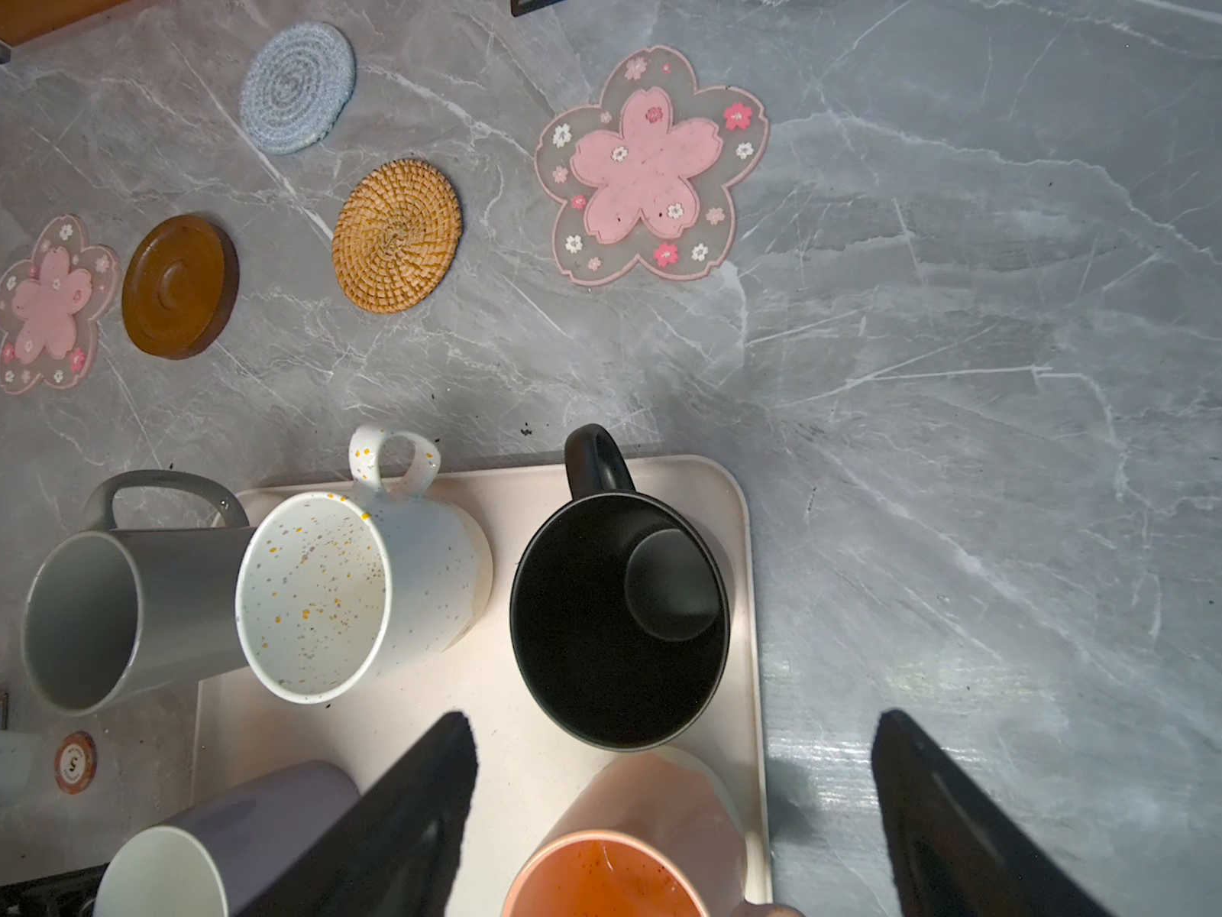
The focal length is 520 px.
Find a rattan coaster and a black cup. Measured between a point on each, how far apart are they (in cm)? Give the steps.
Rattan coaster: at (396, 234), depth ≈ 36.8 cm
Black cup: at (621, 584), depth ≈ 28.7 cm
Difference across the image ≈ 27.2 cm
Depth difference = 36.8 − 28.7 = 8.1 cm
Total distance = √(difference across the image² + depth difference²) = √(27.2² + 8.1²) = 28.4 cm
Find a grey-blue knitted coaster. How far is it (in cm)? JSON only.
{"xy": [300, 78], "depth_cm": 40.8}
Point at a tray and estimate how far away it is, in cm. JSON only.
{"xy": [259, 733], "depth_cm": 34.8}
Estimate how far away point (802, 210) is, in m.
0.303
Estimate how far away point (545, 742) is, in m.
0.300
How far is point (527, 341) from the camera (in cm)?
33.7
